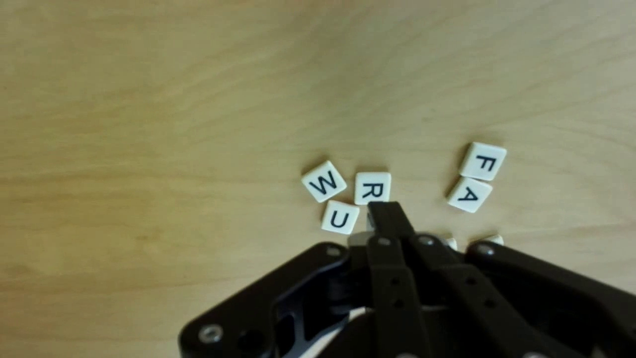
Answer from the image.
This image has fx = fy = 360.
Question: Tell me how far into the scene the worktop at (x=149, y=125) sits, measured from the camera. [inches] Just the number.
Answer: 7.1

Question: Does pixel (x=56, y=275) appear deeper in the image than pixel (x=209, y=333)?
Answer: Yes.

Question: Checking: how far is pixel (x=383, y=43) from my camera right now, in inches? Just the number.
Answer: 6.4

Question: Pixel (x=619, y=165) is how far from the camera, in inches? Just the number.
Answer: 7.8

